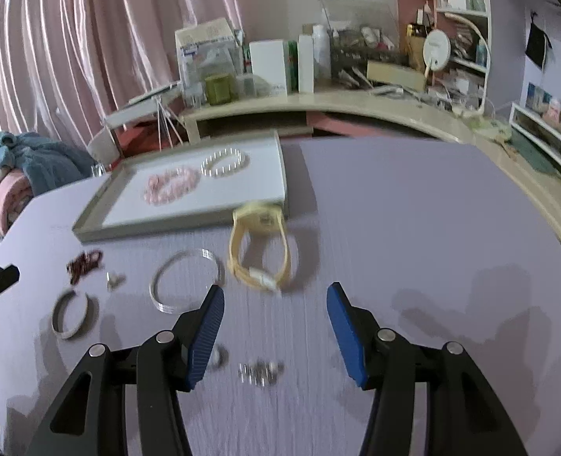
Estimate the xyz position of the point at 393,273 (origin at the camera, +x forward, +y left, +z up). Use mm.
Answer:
(193, -99, -40)

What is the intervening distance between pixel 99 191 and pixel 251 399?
36.8cm

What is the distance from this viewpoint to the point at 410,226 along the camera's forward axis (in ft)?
0.756

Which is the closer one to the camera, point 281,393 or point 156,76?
point 281,393

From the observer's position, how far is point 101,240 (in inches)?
10.13

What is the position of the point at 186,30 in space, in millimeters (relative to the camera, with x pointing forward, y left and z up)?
(583, 322, 690)

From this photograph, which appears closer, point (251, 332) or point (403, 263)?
point (251, 332)

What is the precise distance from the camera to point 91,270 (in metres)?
0.224

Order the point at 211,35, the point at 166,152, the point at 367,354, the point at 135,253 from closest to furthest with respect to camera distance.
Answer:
the point at 367,354
the point at 135,253
the point at 166,152
the point at 211,35

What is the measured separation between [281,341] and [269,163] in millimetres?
250

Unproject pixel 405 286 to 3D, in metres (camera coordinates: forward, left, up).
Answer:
(0.183, -0.107, -0.049)

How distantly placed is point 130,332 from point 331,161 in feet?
1.068

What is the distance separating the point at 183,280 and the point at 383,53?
1.044m

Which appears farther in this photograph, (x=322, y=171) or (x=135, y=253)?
(x=322, y=171)

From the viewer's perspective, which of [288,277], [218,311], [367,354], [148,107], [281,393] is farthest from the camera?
[148,107]

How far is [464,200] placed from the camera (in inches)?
9.97

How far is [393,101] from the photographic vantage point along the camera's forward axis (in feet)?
2.020

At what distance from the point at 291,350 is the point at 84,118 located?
1294 millimetres

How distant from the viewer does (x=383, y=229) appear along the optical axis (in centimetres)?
23.1

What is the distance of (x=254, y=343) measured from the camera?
0.163 metres

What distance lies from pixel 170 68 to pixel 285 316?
3.475ft

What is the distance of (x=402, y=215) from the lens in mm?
243

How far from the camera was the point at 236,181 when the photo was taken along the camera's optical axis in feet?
1.035
